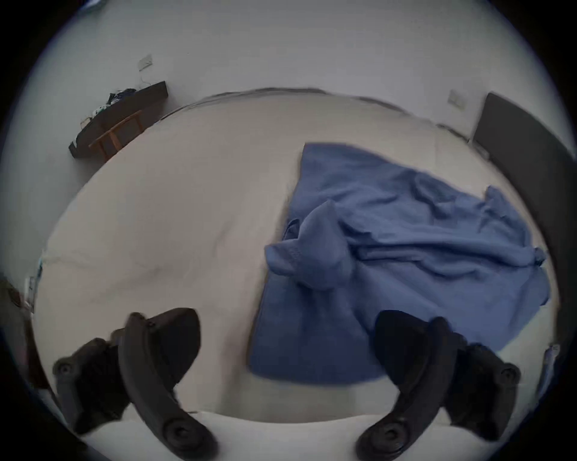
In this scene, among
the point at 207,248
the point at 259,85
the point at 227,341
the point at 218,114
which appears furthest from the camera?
the point at 259,85

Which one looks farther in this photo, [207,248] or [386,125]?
[386,125]

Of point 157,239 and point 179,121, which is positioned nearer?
point 157,239

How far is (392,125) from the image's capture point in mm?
338

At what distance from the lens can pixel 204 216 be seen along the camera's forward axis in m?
0.161

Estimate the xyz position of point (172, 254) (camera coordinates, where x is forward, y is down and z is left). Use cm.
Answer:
(13.5, 2.2, 10.8)

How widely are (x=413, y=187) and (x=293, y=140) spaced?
195 mm

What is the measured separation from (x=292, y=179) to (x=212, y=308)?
15.4 cm

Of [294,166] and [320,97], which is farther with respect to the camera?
[320,97]

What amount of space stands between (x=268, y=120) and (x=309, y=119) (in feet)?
0.294

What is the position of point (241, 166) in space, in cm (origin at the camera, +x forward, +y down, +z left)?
(21.0, -8.6, 6.3)

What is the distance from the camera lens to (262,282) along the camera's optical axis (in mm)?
122

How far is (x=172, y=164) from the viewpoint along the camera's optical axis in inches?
9.14

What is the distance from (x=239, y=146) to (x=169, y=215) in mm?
154

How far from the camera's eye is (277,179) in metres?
0.190

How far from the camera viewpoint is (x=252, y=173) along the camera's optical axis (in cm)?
20.0

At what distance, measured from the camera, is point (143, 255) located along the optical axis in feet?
0.441

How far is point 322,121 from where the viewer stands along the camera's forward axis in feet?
1.029

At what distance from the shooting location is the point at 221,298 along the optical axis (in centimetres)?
11.4

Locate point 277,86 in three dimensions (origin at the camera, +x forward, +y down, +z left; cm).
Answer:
(66.3, -73.9, 5.7)

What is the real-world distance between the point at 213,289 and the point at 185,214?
0.096 metres

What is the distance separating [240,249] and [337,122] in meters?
0.338

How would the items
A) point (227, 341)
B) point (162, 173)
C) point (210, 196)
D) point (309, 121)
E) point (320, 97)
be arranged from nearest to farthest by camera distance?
1. point (227, 341)
2. point (210, 196)
3. point (162, 173)
4. point (309, 121)
5. point (320, 97)
